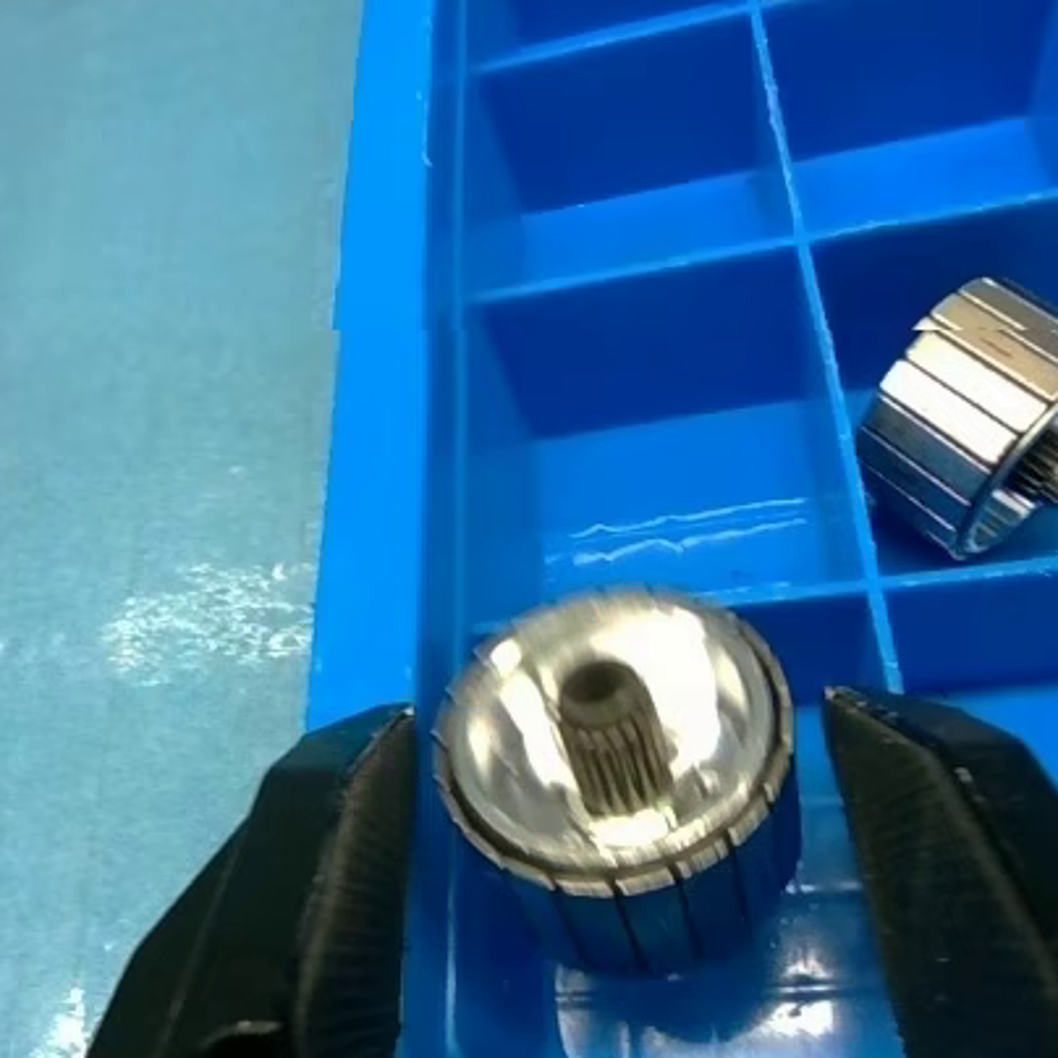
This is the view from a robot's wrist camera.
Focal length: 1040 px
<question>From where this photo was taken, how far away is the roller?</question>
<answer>10.1 centimeters</answer>
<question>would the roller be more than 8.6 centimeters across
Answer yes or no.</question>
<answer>no</answer>
